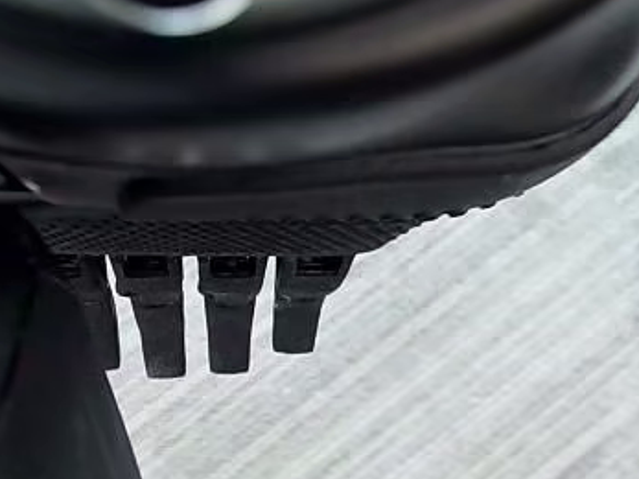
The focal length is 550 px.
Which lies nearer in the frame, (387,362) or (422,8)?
(422,8)

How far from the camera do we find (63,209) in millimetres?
66

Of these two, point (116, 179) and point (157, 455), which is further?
point (157, 455)

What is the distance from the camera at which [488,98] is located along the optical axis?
69 millimetres

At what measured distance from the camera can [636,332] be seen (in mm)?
634

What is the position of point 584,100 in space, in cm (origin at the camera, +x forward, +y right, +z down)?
(7.4, 3.0, -1.6)

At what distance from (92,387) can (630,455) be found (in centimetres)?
65.8

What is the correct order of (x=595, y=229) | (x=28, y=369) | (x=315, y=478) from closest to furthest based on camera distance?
(x=28, y=369), (x=315, y=478), (x=595, y=229)

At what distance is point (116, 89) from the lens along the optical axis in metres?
0.05

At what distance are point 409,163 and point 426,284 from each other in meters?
0.60

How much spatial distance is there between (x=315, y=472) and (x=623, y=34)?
0.59m

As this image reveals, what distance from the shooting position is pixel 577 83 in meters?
0.07

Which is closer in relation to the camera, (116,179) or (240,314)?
(116,179)

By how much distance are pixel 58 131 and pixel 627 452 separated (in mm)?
670

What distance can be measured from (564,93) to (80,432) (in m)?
0.07

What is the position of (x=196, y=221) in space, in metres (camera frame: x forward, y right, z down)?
(0.079, -0.018, -0.003)

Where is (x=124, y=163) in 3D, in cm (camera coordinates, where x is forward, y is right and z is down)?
(6.0, -2.1, -0.8)

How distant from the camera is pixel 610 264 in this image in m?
0.66

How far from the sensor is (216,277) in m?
0.14

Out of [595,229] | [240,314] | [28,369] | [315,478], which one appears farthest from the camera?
[595,229]

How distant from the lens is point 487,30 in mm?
62

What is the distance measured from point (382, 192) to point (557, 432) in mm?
609

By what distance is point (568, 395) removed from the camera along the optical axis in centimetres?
61.2
